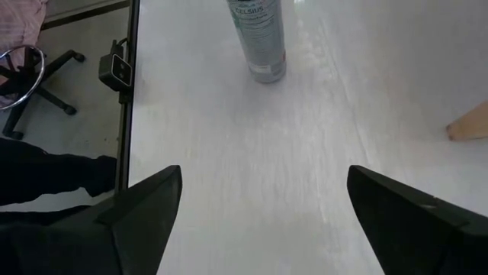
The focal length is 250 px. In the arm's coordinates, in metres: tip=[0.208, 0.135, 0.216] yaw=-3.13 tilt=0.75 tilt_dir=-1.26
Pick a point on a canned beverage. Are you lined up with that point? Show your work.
Canned beverage: at (256, 14)
Where the gripper would land if lowered vertically: (299, 212)
Gap right in the picture ≈ -0.021 m
Gap up in the picture ≈ 0.186 m
Picture right, in the arm's axes = (cos(yaw), sin(yaw)) = (cos(-3.13), sin(-3.13)) = (-1.000, -0.012)
Picture up, in the arm's axes = (-sin(yaw), cos(yaw)) = (0.012, -1.000)
Move = gap right × picture right + gap up × picture up = -0.021 × (-1.000, -0.012) + 0.186 × (0.012, -1.000) = (0.023, -0.186) m
New position = tip + move = (0.208, 0.135) + (0.023, -0.186) = (0.231, -0.051) m
Distance to move = √(0.023² + (-0.186)²) = 0.187 m
Lined up (within 0.02 m)? 0.187 ≥ 0.02, so no
